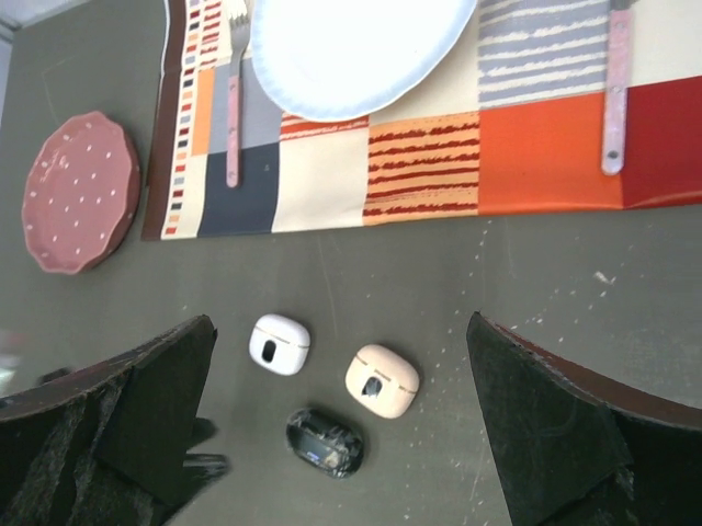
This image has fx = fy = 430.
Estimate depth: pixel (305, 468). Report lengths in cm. Roughly 36 cm
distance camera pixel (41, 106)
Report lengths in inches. Roughly 24 in
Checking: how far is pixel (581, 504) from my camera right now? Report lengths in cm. Roughly 8 cm
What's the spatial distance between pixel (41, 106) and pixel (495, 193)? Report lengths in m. Roughly 0.64 m
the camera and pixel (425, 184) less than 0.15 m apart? No
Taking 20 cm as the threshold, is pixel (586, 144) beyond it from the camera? Yes
